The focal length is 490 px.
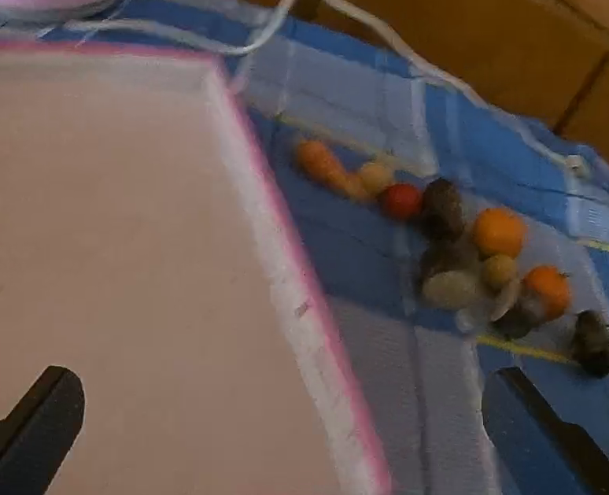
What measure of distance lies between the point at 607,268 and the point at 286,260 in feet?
1.19

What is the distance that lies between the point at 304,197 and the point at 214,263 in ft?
0.30

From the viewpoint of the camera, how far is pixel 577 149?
1.975 feet

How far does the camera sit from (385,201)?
0.33 metres

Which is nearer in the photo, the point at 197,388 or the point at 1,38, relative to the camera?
the point at 197,388

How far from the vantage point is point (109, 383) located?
0.584 feet

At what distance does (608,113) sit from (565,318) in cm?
42.0

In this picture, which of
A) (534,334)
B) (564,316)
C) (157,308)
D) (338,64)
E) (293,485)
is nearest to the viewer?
(293,485)

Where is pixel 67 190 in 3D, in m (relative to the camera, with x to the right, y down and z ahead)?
(-0.125, -0.030, 0.233)

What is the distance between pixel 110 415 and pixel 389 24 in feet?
1.69

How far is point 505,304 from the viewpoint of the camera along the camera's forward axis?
0.29 metres

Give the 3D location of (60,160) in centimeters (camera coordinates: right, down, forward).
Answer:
(-13.7, -4.8, 24.4)

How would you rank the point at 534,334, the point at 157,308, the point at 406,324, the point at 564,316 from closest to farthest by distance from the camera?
1. the point at 157,308
2. the point at 406,324
3. the point at 534,334
4. the point at 564,316

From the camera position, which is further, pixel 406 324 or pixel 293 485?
pixel 406 324

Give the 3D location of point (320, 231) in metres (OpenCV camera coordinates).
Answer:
(0.010, -0.009, 0.291)

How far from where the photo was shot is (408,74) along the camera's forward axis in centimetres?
48.9

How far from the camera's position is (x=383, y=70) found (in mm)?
486

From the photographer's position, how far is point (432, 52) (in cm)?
54.6

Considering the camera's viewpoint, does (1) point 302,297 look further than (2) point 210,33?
No

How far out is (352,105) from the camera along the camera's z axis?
16.37 inches

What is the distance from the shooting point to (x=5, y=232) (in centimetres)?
20.2

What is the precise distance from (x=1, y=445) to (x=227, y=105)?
25.3 cm
